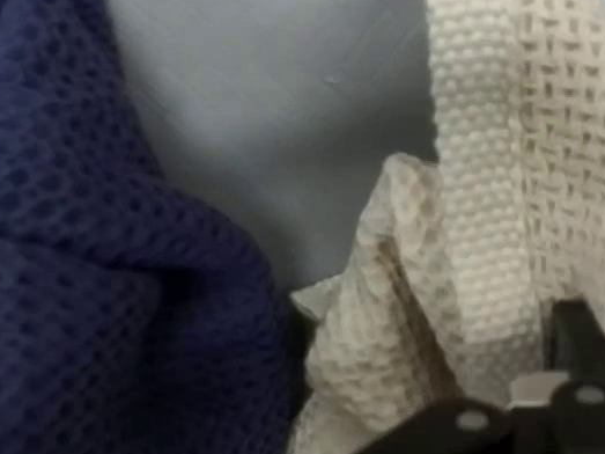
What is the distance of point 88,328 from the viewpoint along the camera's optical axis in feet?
0.580

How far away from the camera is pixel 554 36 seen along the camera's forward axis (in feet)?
0.506

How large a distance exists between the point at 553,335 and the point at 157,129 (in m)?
0.122

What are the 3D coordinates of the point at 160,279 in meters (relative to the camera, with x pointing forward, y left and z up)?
(0.202, 0.032, -0.012)

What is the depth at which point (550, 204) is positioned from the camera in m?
0.160

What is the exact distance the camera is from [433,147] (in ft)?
0.715

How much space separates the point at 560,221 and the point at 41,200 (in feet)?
0.332

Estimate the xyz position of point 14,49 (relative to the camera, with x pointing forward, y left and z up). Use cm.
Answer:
(18.9, 5.8, 3.6)

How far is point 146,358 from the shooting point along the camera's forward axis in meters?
0.206

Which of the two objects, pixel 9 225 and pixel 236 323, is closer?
pixel 9 225

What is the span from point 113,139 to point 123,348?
0.152ft

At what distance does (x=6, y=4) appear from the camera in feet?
0.669

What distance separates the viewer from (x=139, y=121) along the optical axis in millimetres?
210

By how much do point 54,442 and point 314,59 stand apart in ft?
0.353

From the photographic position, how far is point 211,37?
0.221 meters

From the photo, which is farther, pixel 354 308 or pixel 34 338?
pixel 354 308

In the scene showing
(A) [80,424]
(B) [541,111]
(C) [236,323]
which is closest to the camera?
(B) [541,111]

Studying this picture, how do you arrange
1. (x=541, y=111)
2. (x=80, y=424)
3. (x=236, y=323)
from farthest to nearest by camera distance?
(x=236, y=323)
(x=80, y=424)
(x=541, y=111)

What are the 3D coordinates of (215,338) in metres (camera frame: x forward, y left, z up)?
(0.218, 0.021, -0.028)

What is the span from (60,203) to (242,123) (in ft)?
0.204

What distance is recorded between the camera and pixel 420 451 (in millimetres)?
111
